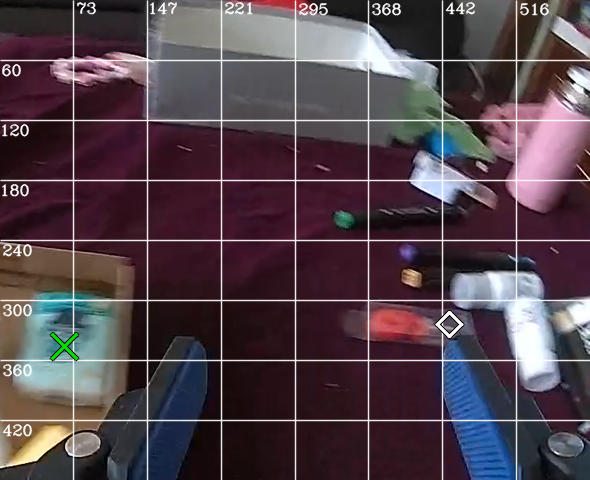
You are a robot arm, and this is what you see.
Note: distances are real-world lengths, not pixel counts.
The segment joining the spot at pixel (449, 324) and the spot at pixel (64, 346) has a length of 11 inches.
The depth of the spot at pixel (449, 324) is 15 inches.
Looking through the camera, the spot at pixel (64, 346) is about 10 inches away.
